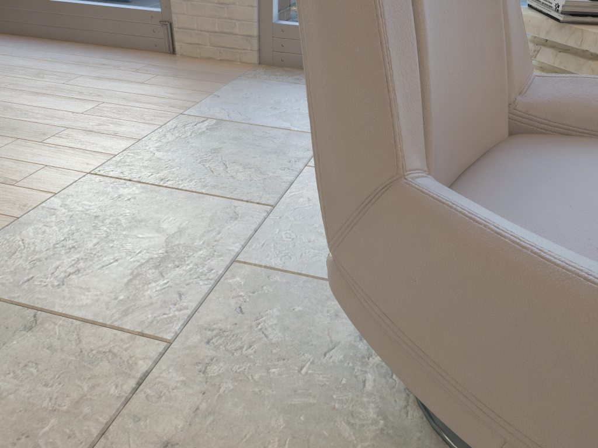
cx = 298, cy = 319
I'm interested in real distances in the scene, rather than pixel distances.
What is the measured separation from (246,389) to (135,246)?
2.11 feet

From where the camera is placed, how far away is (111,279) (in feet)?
4.33

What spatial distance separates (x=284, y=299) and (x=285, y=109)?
58.6 inches

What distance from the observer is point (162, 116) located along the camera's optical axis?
90.1 inches

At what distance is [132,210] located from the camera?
5.29ft

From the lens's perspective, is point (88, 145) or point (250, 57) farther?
point (250, 57)

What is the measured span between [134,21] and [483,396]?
11.2ft

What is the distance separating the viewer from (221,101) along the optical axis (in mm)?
2489

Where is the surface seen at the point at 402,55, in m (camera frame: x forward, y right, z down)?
(0.65, 0.13, -0.33)

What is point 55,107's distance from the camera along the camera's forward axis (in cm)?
233

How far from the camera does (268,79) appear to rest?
2822mm

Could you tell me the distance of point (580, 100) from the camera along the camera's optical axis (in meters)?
1.02

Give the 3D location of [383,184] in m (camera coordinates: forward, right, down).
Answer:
(0.66, 0.11, -0.17)

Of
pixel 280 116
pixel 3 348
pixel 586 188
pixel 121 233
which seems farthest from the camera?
pixel 280 116

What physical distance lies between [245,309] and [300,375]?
0.85 ft

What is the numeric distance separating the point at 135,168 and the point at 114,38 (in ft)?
6.41

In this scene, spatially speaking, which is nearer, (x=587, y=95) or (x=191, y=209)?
(x=587, y=95)

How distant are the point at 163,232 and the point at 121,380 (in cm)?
60

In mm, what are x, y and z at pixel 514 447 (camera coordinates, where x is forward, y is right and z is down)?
(588, 248, 149)

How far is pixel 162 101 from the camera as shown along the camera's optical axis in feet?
8.05

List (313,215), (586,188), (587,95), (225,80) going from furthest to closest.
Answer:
(225,80), (313,215), (587,95), (586,188)

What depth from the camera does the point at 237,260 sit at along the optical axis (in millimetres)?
1413

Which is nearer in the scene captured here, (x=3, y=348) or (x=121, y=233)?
(x=3, y=348)
